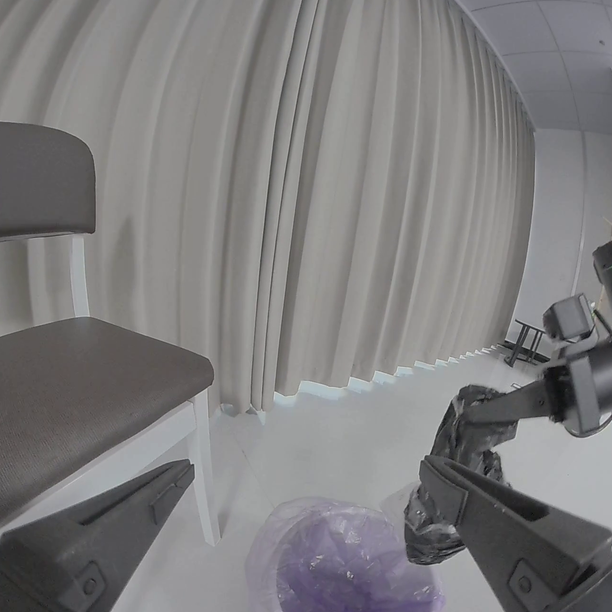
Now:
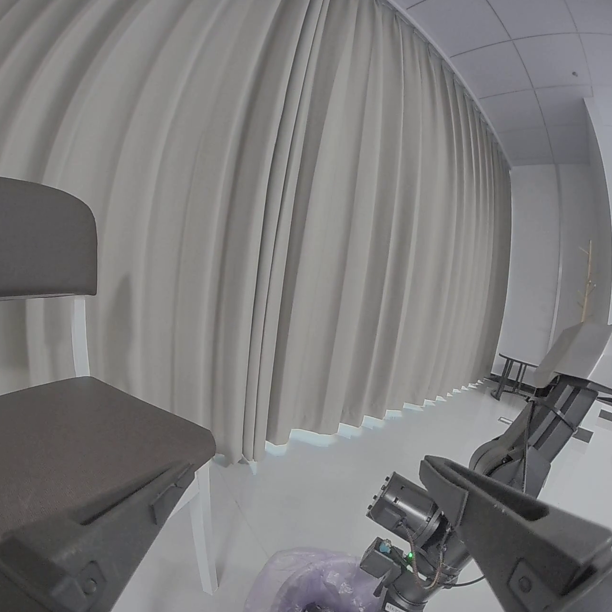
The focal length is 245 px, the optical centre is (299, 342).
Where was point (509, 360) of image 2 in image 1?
[525, 327]
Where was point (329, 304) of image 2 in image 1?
[341, 252]
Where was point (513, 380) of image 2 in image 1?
[527, 349]
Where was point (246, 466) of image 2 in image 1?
[254, 416]
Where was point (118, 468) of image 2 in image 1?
[103, 390]
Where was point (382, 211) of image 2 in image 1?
[399, 158]
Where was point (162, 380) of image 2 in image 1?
[167, 328]
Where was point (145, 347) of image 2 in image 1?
[150, 292]
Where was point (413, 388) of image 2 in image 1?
[425, 347]
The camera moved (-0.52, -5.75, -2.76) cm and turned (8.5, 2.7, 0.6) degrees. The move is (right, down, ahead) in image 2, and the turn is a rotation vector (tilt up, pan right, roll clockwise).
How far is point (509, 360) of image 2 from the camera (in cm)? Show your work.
Same point in image 1: (525, 327)
Lens distortion: too large to triangulate
Depth ≈ 191.1 cm
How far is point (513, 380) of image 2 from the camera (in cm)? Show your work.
Same point in image 1: (527, 349)
Lens distortion: too large to triangulate
Depth ≈ 224.8 cm
